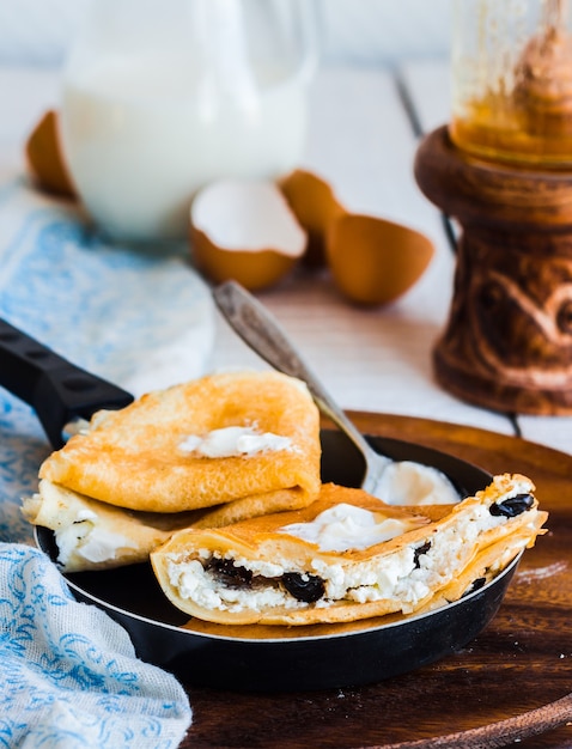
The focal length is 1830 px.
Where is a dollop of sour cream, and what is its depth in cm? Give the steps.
Position in the image: (348, 528)
Edges: (279, 531), (424, 522)
Apparent size = √((424 - 279)² + (531 - 522)²) = 145 px
True size ≈ 4.5 cm
Distance = focal length · true size / apparent size = 1830 · 4.5 / 145 = 56.8 cm
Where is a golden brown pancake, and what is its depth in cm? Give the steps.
Position in the image: (345, 556)
Edges: (162, 585), (546, 517)
Apparent size = √((546 - 162)² + (585 - 517)²) = 390 px
True size ≈ 11.7 cm
Distance = focal length · true size / apparent size = 1830 · 11.7 / 390 = 54.9 cm
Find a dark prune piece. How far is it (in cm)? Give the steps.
Position in the image: (512, 506)
Edges: (491, 512), (533, 499)
Apparent size = √((533 - 491)² + (512 - 499)²) = 44 px
True size ≈ 1.4 cm
Distance = focal length · true size / apparent size = 1830 · 1.4 / 44 = 58.2 cm
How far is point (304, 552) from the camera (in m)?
0.55
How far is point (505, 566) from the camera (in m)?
0.56
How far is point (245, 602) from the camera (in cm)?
54.9
